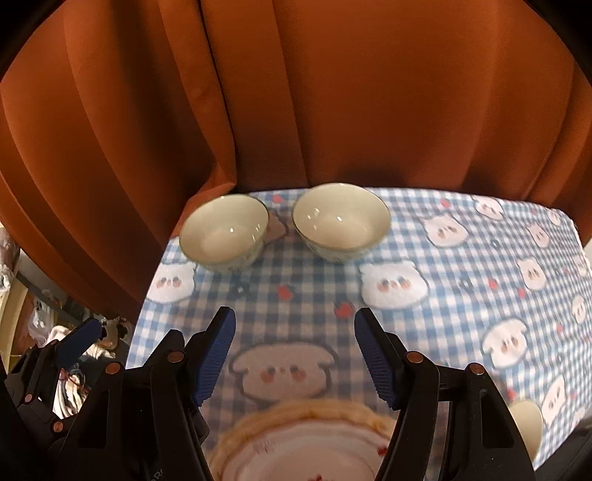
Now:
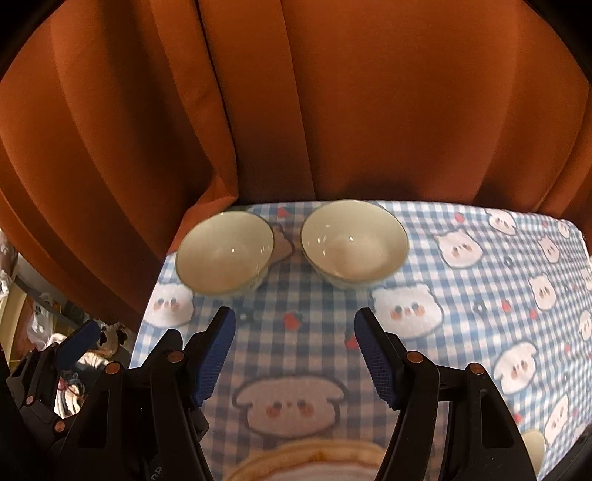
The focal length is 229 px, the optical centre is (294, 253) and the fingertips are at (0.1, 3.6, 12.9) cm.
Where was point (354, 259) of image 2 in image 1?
[342, 235]
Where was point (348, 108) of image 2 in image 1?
[336, 103]
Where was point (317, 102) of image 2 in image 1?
[308, 98]
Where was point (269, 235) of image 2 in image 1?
[265, 215]
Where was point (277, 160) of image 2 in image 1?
[272, 150]
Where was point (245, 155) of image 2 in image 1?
[243, 145]
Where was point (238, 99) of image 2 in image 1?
[237, 96]
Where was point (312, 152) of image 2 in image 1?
[304, 144]
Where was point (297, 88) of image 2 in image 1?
[290, 86]
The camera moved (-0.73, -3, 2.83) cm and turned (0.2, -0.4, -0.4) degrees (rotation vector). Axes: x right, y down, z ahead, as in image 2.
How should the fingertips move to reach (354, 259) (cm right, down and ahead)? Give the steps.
Match in image 1: (342, 235)
Lens distortion: small
With the camera's turn undone = (342, 235) rotated by (-0.2, 0.4, 0.4) degrees = (344, 236)
Disparity in y = 236 - 259 = -23 px
Pixels from centre = 236 - 253 = -17 px
Depth = (focal length × move down - pixels from centre × move ahead) / disparity = (229 × (-3) - (-17) × 2.83) / (-23) = (-687 - (-48.11)) / (-23) = -638.89 / (-23) = 27.8 cm
Right of the camera = (x - centre x) × depth / focal length = (354 - 294) × 27.8 / 229 = 7.3 cm
Down from the camera = (y - centre y) × depth / focal length = (259 - 253) × 27.8 / 229 = 0.7 cm
From the fingertips = (right, down, depth) - fingertips = (7.3, 0.7, 27.8) - (0.1, 3.6, 12.9) = (7.2, -2.9, 14.9) cm
Is that point where the fingertips would close? no
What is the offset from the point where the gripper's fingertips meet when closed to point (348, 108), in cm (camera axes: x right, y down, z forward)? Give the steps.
Match in image 1: (336, 103)
Lens distortion: too large to triangulate
Depth ≈ 25.0 cm
Right of the camera ≈ 7.1 cm
Down from the camera ≈ -19.1 cm
From the fingertips = (right, down, depth) - fingertips = (7.1, -19.1, 25.0) - (0.1, 3.6, 12.9) = (7.0, -22.7, 12.1) cm
Is that point where the fingertips would close? no
